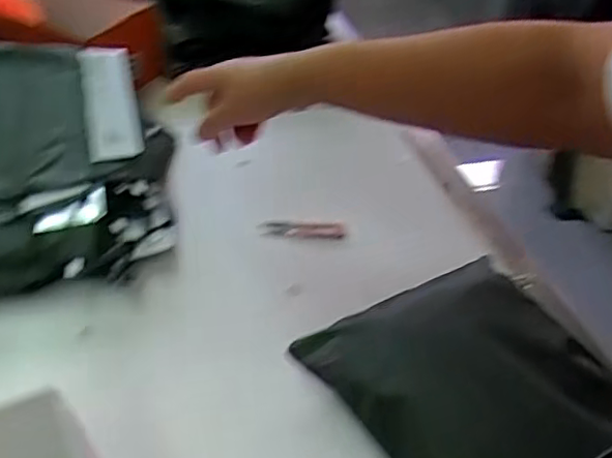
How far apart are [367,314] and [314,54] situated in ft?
0.82

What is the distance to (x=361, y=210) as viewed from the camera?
96.5 cm

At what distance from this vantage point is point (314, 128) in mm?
873

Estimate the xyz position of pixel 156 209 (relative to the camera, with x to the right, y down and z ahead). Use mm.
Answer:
(-178, -23, 745)

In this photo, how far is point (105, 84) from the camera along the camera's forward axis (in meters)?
0.85

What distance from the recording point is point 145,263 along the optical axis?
68.6 cm

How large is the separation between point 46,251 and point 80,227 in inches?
1.69

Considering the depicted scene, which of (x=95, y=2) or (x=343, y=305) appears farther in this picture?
(x=95, y=2)

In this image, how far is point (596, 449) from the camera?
506mm

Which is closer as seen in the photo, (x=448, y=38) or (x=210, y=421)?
(x=448, y=38)

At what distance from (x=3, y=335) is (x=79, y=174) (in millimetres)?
193

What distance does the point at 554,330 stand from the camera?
59.5cm

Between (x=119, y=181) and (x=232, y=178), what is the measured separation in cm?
20.3

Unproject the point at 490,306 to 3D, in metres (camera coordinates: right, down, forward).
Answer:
(0.181, 0.076, 0.617)

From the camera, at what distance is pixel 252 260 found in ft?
2.42

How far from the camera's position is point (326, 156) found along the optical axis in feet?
2.99

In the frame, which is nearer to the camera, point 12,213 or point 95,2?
point 12,213

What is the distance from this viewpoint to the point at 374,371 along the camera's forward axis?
55.2 centimetres

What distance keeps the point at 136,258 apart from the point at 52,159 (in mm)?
155

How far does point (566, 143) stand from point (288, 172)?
478mm

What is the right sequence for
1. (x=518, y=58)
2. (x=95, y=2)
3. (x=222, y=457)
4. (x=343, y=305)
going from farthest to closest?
(x=95, y=2), (x=343, y=305), (x=222, y=457), (x=518, y=58)

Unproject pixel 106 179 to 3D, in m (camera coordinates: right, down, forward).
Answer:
(-0.228, -0.057, 0.711)

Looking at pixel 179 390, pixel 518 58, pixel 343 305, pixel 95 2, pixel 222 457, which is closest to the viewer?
pixel 518 58
